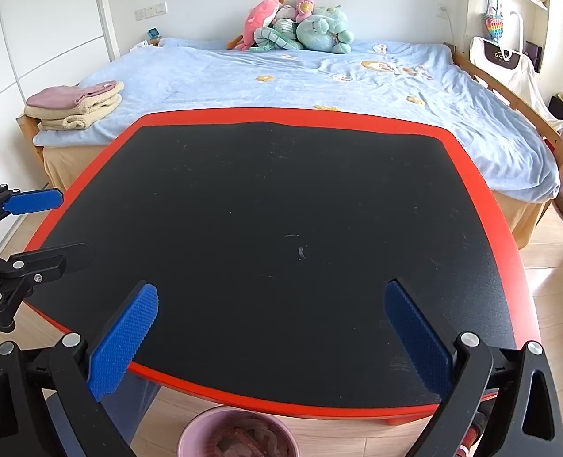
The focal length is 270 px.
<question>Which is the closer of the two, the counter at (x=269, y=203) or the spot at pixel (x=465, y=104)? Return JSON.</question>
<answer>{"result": "counter at (x=269, y=203)"}</answer>
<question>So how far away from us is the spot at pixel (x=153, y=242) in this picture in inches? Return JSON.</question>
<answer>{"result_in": 12.1}</answer>
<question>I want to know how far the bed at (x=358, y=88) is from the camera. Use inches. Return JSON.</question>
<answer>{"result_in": 30.8}</answer>
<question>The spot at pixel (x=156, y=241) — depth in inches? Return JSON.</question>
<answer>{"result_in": 12.2}</answer>
